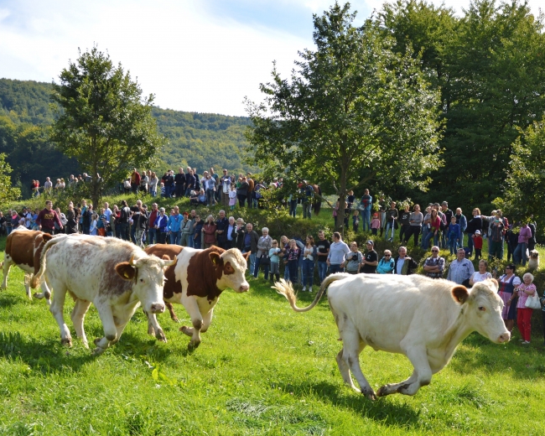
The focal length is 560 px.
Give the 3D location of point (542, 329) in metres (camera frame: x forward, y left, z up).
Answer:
(17.50, -8.47, -3.48)

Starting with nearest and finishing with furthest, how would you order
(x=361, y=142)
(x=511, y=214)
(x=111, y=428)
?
(x=111, y=428) → (x=511, y=214) → (x=361, y=142)

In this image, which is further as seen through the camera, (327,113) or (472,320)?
(327,113)

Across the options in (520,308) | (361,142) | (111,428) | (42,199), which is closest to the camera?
(111,428)

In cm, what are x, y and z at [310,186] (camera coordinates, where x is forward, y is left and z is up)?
(2639, -181, 149)

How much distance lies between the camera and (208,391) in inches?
305

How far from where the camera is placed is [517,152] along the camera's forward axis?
22.4 metres

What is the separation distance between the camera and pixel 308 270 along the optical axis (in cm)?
2088

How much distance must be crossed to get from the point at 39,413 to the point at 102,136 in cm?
2973

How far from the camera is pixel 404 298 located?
8818 mm

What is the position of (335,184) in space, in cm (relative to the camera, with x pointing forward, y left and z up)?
(2943, -334, 175)

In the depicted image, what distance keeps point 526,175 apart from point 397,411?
15.3 meters

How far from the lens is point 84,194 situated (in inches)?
1428

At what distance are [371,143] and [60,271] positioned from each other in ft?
58.9

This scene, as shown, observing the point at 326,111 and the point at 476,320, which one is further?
the point at 326,111

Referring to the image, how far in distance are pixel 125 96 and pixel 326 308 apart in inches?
881

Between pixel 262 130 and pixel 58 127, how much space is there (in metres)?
15.4

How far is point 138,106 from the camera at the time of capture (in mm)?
35259

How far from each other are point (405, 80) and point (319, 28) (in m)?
4.52

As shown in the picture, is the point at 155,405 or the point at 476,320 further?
the point at 476,320

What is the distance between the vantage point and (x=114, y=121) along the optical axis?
3442 cm

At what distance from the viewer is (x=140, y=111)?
1388 inches

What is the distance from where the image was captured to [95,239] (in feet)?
32.7
